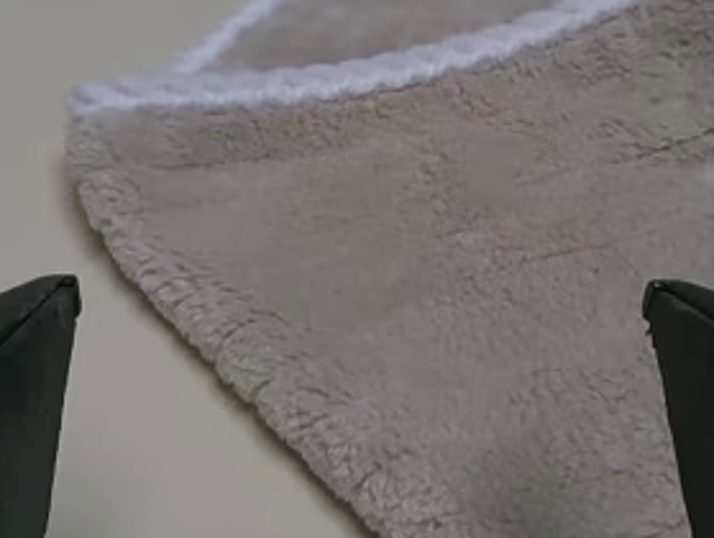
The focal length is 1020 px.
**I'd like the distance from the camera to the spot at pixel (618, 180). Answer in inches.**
10.3

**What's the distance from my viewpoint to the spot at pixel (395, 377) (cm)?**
21.3

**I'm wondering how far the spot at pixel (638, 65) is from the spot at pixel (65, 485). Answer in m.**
0.184

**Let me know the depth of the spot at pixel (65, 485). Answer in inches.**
7.6

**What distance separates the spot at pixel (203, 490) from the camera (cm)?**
19.3

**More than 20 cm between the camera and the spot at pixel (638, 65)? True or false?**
true

